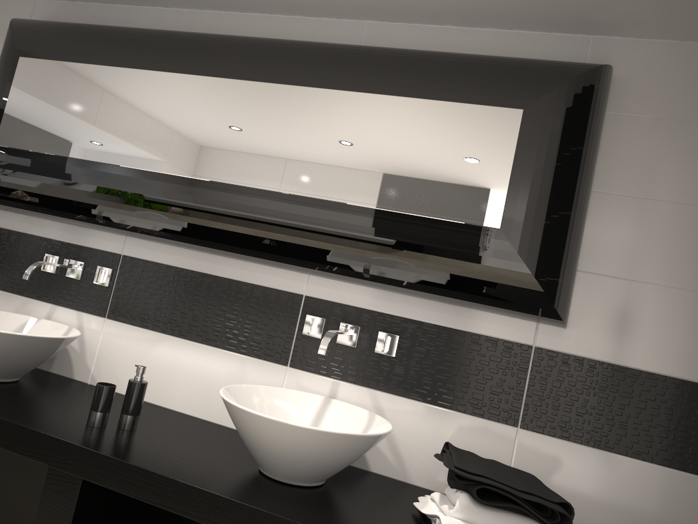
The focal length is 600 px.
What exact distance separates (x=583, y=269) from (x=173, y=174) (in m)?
1.51

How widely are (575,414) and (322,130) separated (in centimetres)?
128

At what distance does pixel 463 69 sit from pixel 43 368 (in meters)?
2.12

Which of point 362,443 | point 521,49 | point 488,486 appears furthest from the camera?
point 521,49

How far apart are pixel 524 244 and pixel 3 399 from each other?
1.79 meters

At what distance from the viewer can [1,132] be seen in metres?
2.55

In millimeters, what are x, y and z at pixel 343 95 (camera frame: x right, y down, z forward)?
(-18, -514, 2116)

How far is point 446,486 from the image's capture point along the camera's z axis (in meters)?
2.06

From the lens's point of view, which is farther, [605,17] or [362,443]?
[605,17]

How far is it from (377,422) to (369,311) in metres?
0.41

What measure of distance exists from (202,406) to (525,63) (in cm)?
173

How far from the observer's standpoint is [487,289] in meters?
1.94

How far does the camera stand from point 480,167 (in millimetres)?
1937

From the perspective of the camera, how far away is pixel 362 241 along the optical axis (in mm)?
2036

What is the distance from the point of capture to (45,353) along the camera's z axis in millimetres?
2249

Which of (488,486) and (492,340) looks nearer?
(488,486)

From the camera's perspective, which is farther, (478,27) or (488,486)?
(478,27)

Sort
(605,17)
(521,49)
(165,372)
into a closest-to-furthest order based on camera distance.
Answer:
(605,17)
(521,49)
(165,372)

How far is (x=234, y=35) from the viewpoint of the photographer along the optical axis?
2400 millimetres

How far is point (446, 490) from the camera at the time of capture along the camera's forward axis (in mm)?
1931

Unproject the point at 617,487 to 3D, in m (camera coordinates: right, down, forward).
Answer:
(0.85, 0.78, 1.92)

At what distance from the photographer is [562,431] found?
6.52ft

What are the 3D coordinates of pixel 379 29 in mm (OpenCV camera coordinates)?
(121, -845, 2406)
